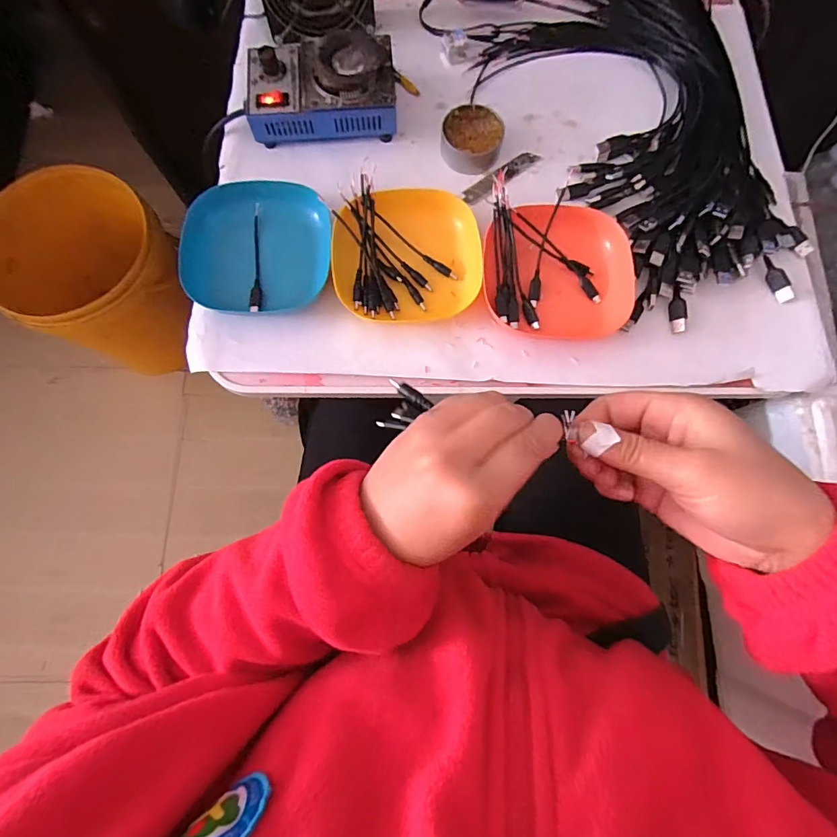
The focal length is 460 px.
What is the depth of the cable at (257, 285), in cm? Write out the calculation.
Opposite edges: (256, 205), (256, 313)
Real span: about 10.7 cm
Span in the image = 313 - 205 = 108 px
Distance from the camera = focal length * real span / span in the image = 460 * 10.7 / 108 = 45.6 cm
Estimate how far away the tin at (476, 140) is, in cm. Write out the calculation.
Opposite edges: (472, 104), (472, 175)
Real span: about 7.4 cm
Span in the image = 175 - 104 = 71 px
Distance from the camera = focal length * real span / span in the image = 460 * 7.4 / 71 = 47.9 cm
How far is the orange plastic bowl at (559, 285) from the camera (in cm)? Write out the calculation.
Opposite edges: (484, 272), (635, 272)
Real span: about 14.6 cm
Span in the image = 635 - 484 = 151 px
Distance from the camera = focal length * real span / span in the image = 460 * 14.6 / 151 = 44.5 cm
